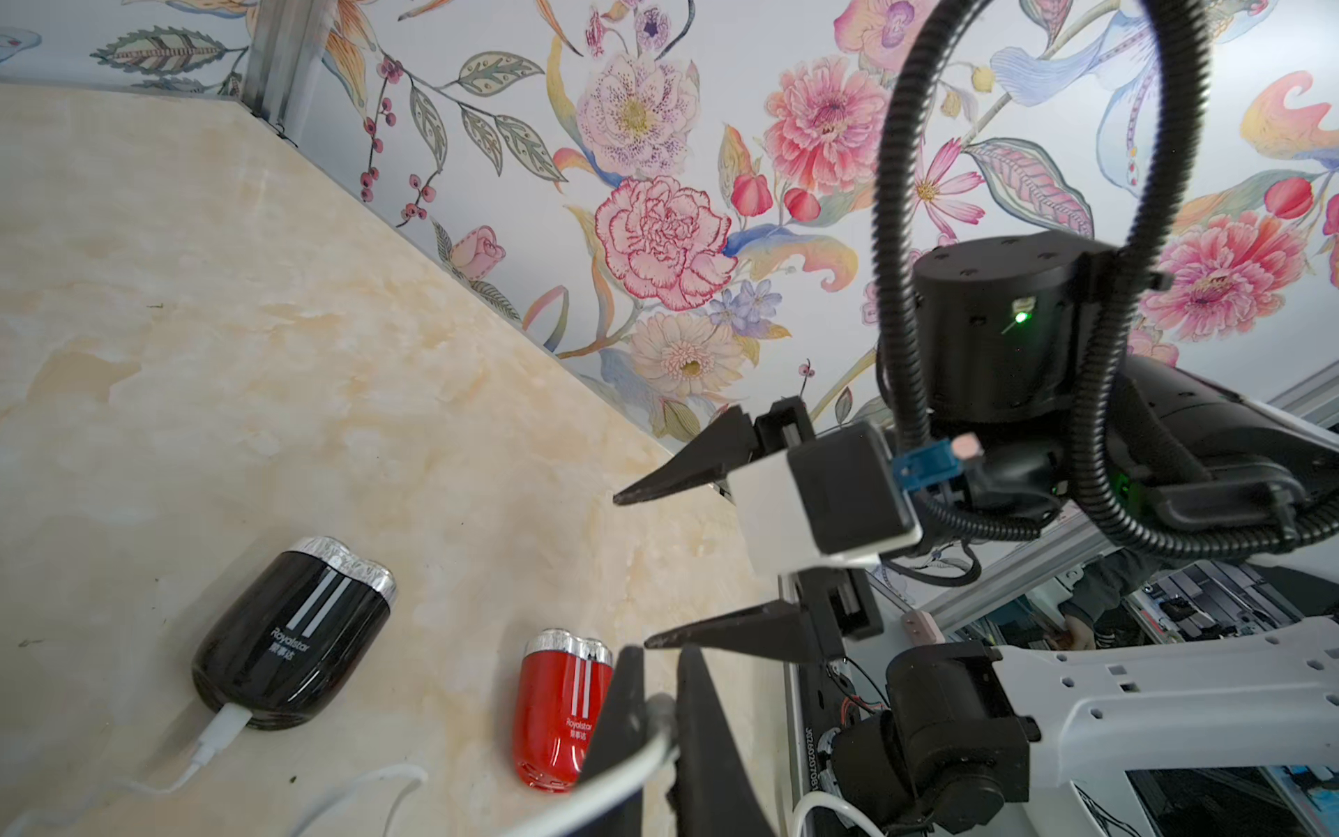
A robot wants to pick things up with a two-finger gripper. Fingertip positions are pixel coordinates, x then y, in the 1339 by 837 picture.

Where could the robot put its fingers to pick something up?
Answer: [[191, 617], [365, 697]]

